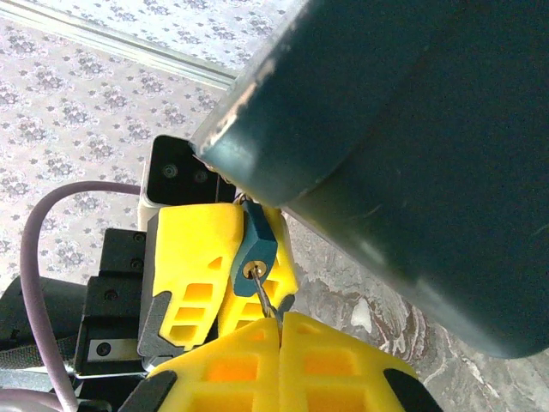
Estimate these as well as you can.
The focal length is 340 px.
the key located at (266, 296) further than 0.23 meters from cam No.
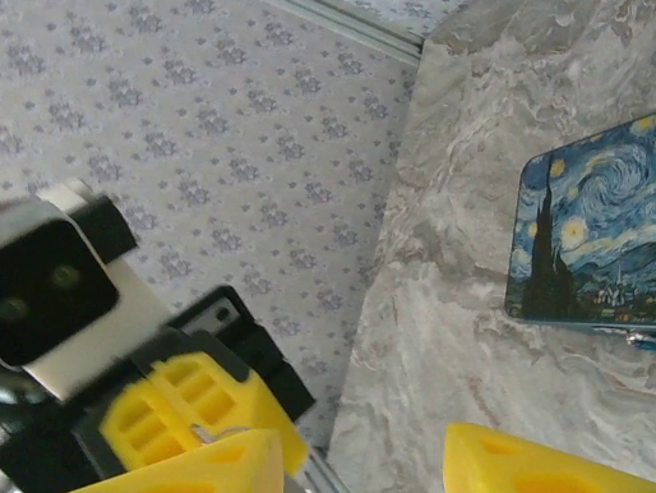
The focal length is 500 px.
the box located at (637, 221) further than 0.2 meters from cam Yes.
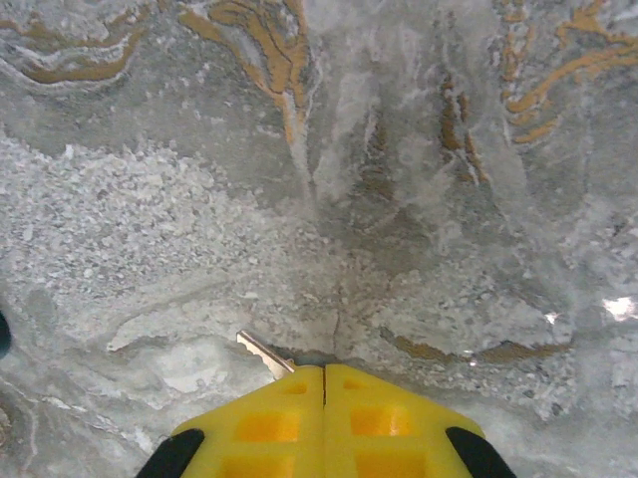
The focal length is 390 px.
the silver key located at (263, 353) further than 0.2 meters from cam No.
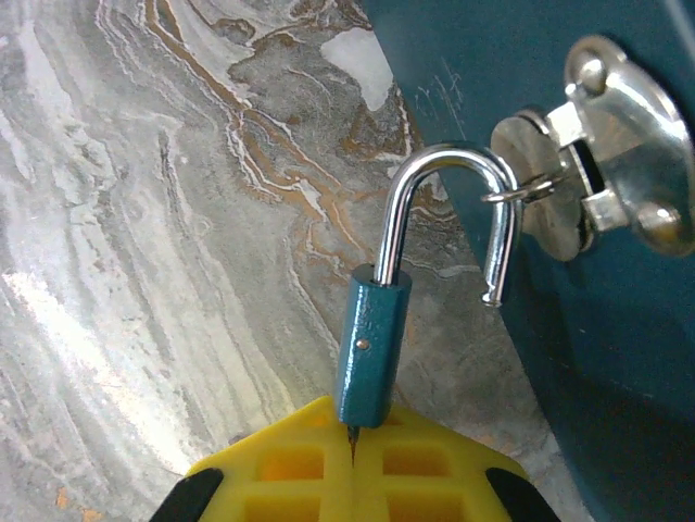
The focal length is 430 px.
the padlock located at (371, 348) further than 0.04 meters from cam Yes.
